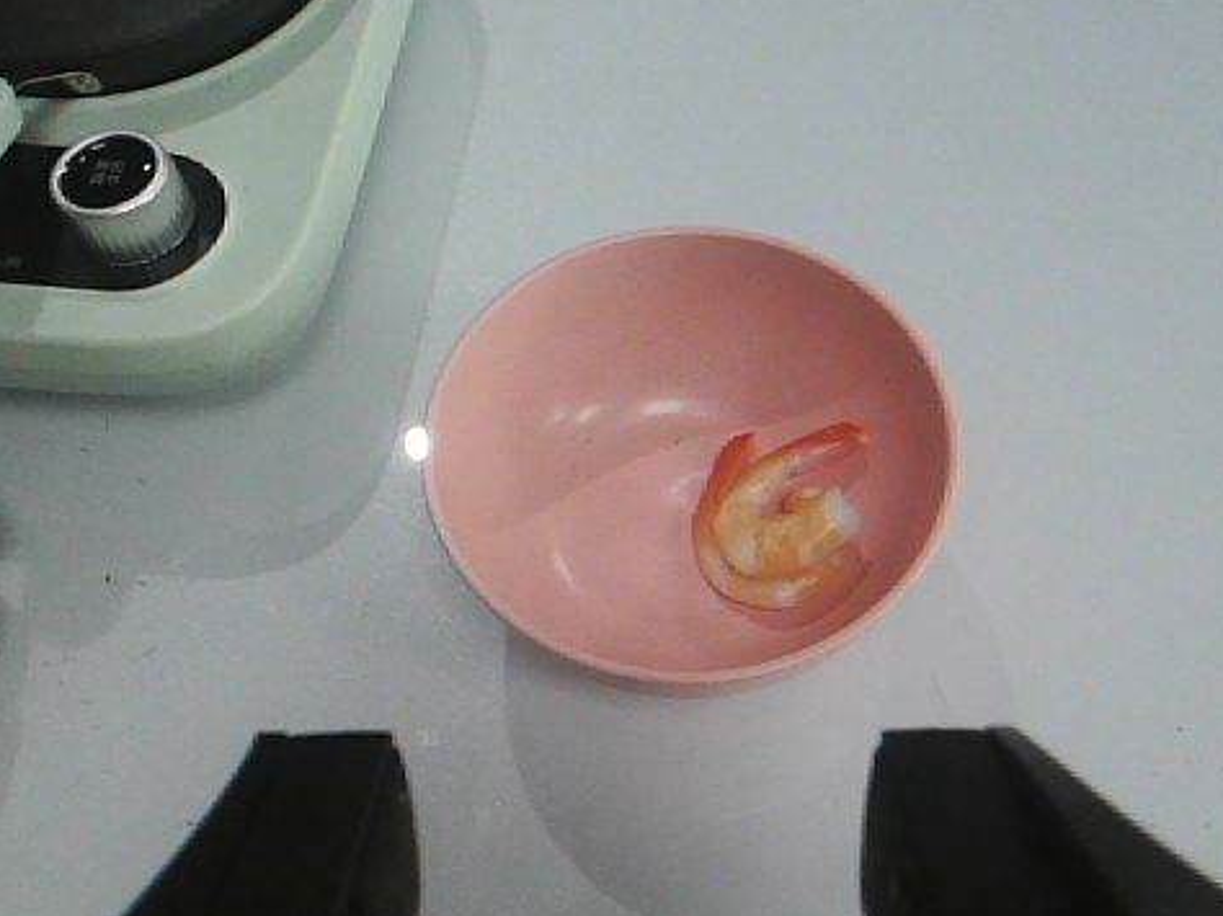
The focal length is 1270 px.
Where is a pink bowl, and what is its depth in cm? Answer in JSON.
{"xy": [568, 336], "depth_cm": 35.8}
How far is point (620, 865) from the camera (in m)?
0.325
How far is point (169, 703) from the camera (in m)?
0.354
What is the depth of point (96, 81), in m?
0.380
